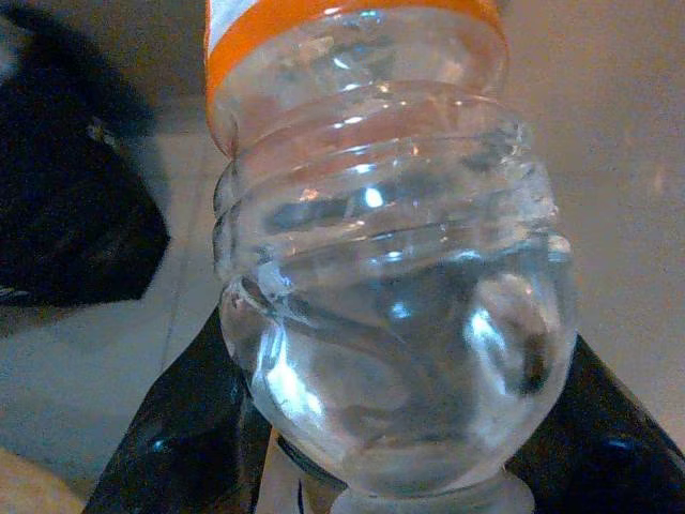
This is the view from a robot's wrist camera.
Need depth of the spot at column 512, row 483 from the camera. [millimetres] Leave out the unit. 68
Range to the spot at column 155, row 154? [millimetres] Leave out the unit. 855
Which object has the greater depth, the spot at column 184, row 289 or the spot at column 189, row 350? spot at column 184, row 289
